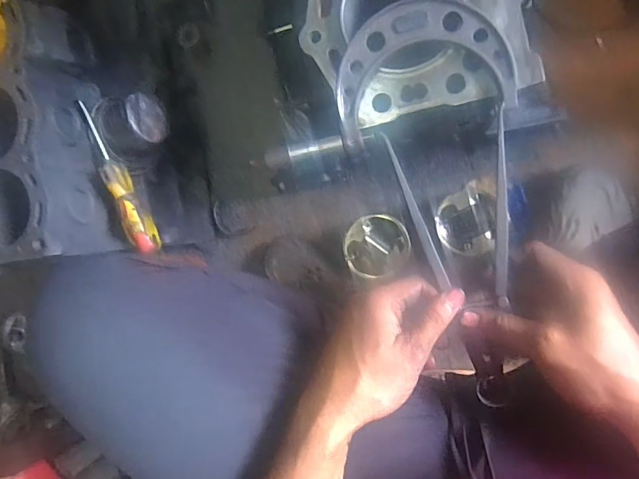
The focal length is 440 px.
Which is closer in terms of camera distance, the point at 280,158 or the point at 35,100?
the point at 280,158

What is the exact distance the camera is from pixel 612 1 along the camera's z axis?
0.613m

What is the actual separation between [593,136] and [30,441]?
104.5cm

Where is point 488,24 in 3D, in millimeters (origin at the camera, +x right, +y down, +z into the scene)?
(126, -161, 331)

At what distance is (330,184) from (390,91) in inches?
12.79

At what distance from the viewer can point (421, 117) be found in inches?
25.33

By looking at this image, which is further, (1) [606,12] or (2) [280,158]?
(1) [606,12]

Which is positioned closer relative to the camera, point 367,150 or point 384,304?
point 384,304

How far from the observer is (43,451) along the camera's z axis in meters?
0.796

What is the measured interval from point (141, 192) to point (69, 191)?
4.12 inches

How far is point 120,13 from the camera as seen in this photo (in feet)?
1.972

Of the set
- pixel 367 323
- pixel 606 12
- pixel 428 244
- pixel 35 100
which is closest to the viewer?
pixel 367 323

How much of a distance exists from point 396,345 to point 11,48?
19.67 inches

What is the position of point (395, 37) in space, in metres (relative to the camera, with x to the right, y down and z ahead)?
(0.059, -0.157, 0.342)

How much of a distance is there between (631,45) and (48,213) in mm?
764

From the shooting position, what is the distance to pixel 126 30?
605 millimetres

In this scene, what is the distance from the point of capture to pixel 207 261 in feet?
2.342

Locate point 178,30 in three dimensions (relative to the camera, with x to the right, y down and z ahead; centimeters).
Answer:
(-21.1, -31.3, 65.3)

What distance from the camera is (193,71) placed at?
0.688 metres

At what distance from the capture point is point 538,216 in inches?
23.76

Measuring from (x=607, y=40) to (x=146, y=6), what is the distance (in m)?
0.655

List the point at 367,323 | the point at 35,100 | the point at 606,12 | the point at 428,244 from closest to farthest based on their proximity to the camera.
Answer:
the point at 367,323, the point at 428,244, the point at 35,100, the point at 606,12

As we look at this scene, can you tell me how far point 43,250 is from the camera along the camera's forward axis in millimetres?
464
